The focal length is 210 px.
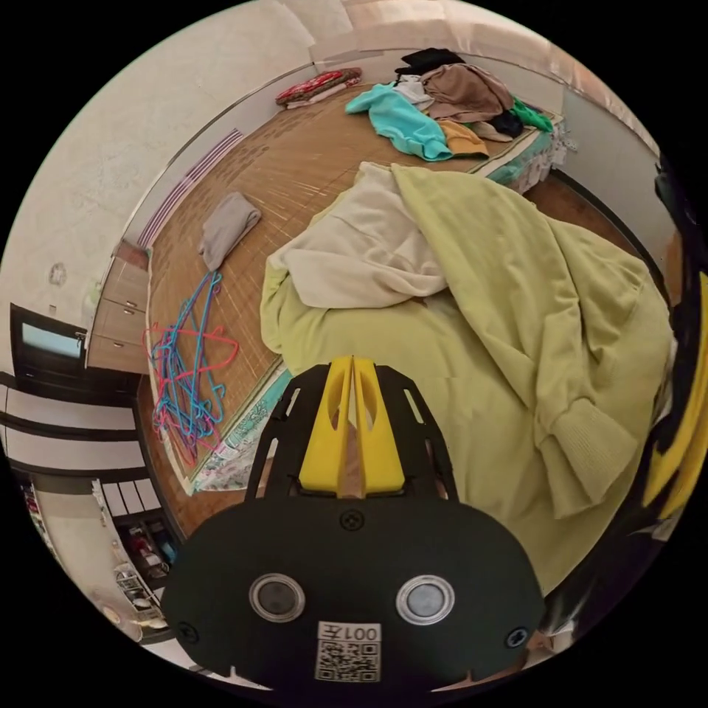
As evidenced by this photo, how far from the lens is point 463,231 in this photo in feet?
0.82

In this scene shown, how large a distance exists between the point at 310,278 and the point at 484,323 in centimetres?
25.1

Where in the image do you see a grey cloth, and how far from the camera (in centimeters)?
(228, 225), 47.9 centimeters

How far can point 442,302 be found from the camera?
0.26 m

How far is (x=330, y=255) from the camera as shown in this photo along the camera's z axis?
0.28 meters

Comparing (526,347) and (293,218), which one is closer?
(526,347)

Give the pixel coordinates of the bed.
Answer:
[295, 169]

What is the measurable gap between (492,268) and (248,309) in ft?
1.53

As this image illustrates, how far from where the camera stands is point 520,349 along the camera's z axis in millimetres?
202

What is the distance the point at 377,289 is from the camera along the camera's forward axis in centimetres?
27.2

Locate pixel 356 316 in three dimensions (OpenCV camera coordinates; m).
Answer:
(-0.001, -0.062, 0.292)

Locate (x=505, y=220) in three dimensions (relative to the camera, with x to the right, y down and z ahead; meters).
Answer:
(0.210, -0.197, 0.209)

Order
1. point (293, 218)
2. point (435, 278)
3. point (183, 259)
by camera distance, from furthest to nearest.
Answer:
point (183, 259) → point (293, 218) → point (435, 278)

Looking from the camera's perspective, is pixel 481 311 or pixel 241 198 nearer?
pixel 481 311

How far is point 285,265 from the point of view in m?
0.33

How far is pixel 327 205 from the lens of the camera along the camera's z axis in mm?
401

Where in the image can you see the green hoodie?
(516, 310)

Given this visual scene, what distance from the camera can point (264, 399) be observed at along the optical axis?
1.247 feet

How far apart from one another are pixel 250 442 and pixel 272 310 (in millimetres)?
315

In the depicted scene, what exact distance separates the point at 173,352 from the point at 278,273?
0.45m
